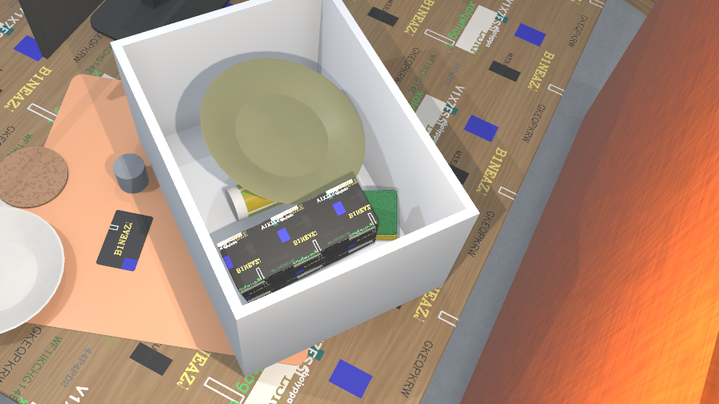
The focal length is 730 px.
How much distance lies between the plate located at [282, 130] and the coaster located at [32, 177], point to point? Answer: The distance is about 38.1 centimeters.
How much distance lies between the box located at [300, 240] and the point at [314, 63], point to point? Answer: The distance is about 40.8 centimeters.
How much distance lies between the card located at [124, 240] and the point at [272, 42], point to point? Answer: The distance is about 34.7 centimeters.
